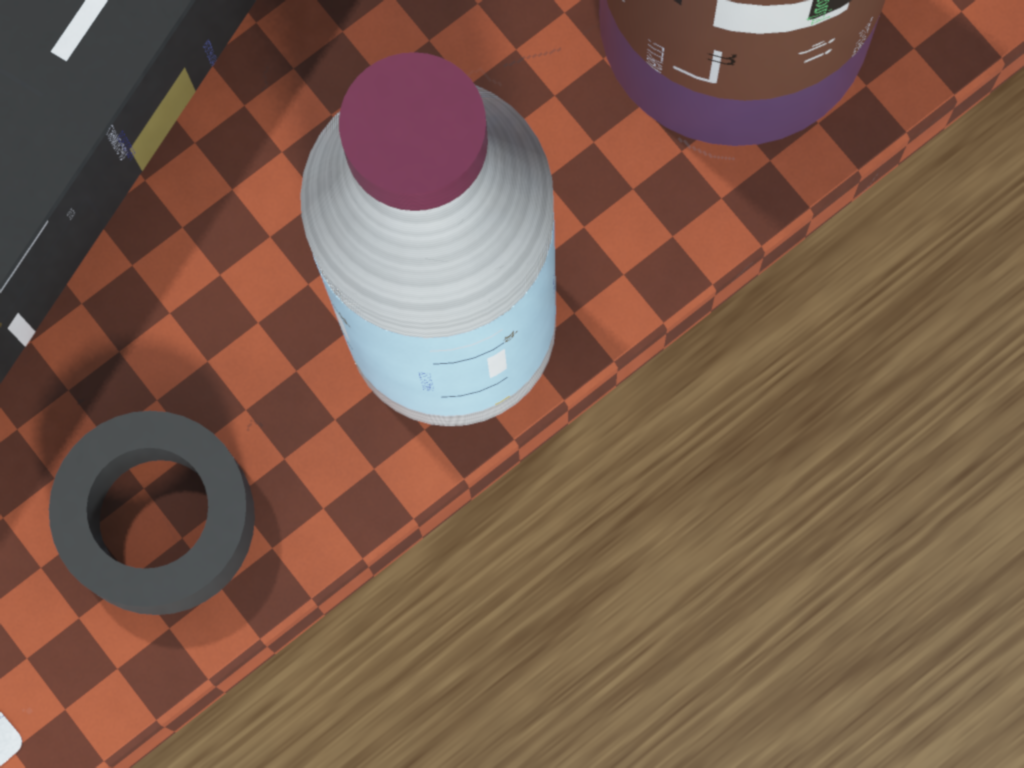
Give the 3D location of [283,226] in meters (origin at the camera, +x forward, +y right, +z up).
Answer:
(0.695, -0.063, 0.043)

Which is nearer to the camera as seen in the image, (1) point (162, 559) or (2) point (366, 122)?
(2) point (366, 122)

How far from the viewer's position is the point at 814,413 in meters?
1.42

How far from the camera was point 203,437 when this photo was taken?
66.4 cm

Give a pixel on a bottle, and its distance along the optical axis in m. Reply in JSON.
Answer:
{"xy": [435, 240], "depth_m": 0.537}

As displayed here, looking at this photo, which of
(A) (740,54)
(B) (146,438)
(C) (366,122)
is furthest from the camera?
(B) (146,438)

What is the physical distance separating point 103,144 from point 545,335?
0.412 ft

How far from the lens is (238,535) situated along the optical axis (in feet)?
2.16

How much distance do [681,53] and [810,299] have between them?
808mm

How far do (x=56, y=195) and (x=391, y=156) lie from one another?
16.7 cm

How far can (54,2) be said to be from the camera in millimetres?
660

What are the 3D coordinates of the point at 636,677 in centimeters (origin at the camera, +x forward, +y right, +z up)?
(139.1, 6.9, -16.2)

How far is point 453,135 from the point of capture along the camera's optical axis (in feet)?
1.68

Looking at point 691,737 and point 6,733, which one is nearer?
point 6,733

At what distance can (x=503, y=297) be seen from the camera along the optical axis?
1.849 ft

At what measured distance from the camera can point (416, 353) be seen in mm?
595

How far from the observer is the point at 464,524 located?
1411mm

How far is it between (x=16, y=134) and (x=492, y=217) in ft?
0.56
